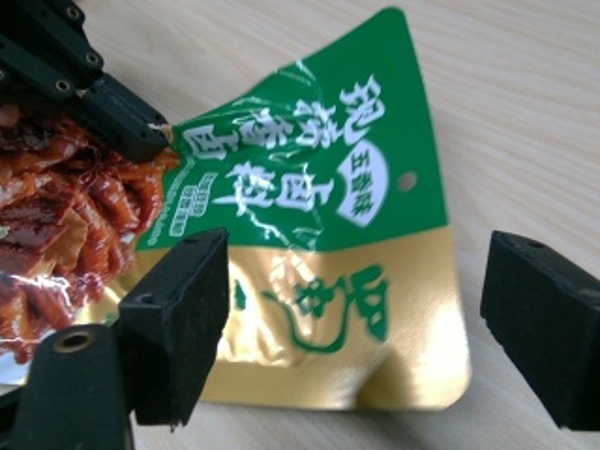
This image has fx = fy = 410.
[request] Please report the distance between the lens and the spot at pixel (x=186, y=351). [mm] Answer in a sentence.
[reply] Relative to the camera, the spot at pixel (x=186, y=351) sits at a depth of 72 mm.
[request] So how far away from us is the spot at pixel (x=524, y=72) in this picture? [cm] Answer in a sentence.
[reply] Measured from the camera, the spot at pixel (x=524, y=72) is 23.7 cm away.
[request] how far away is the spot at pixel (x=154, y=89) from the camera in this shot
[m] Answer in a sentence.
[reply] The spot at pixel (x=154, y=89) has a depth from the camera of 0.254 m.
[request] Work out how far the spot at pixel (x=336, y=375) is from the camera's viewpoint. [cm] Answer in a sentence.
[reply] Looking through the camera, the spot at pixel (x=336, y=375) is about 14.0 cm away.
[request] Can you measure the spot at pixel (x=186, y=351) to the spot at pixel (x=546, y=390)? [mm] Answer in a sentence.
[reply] As the crow flies, the spot at pixel (x=186, y=351) to the spot at pixel (x=546, y=390) is 67 mm.
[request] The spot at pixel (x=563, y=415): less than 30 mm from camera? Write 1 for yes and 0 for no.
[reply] 0
